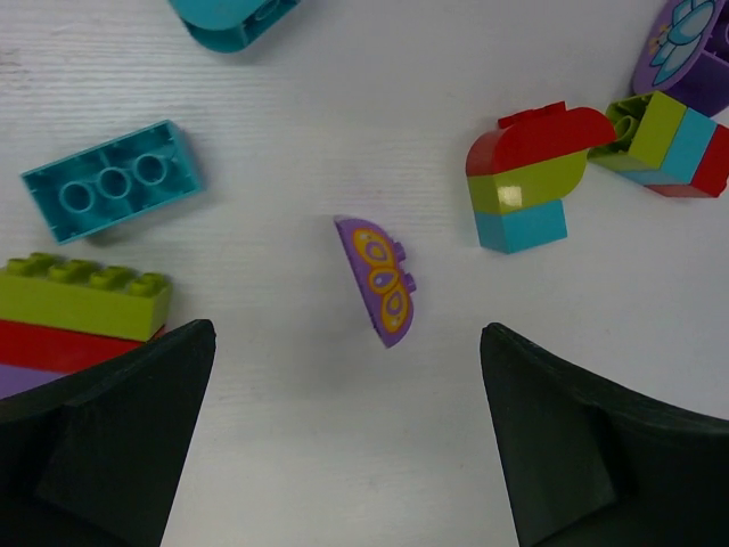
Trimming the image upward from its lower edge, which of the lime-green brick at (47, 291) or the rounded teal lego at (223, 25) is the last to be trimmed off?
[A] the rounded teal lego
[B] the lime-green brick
A

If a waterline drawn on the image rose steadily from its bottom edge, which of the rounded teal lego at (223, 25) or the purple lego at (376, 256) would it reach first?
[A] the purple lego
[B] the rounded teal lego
A

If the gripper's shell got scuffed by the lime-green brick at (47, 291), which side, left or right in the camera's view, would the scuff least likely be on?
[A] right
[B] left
A

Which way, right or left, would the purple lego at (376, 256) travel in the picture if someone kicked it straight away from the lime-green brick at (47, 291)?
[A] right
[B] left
A

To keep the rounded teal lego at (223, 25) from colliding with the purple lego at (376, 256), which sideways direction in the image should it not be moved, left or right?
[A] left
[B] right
B

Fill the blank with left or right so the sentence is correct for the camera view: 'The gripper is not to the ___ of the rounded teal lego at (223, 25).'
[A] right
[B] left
B

